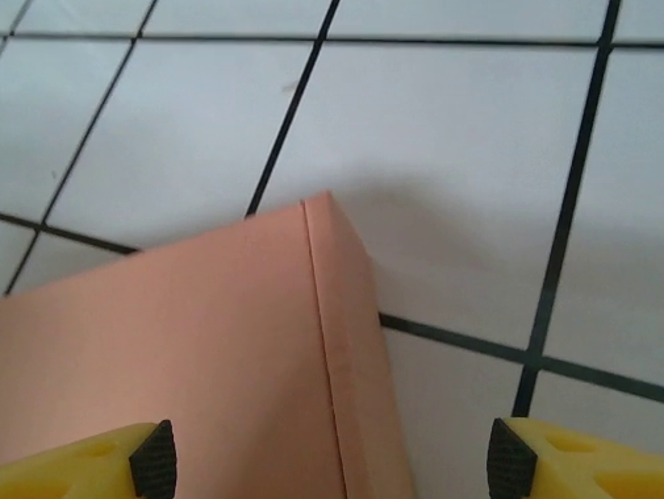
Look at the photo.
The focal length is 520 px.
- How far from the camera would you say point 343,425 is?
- about 4 inches
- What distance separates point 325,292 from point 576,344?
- about 3 inches
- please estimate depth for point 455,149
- about 7 inches
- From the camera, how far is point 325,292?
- about 5 inches
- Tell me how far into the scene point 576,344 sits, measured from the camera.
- about 5 inches
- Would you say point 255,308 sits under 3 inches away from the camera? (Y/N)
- N
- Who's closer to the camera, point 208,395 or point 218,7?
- point 208,395
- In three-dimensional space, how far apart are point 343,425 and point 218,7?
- about 8 inches
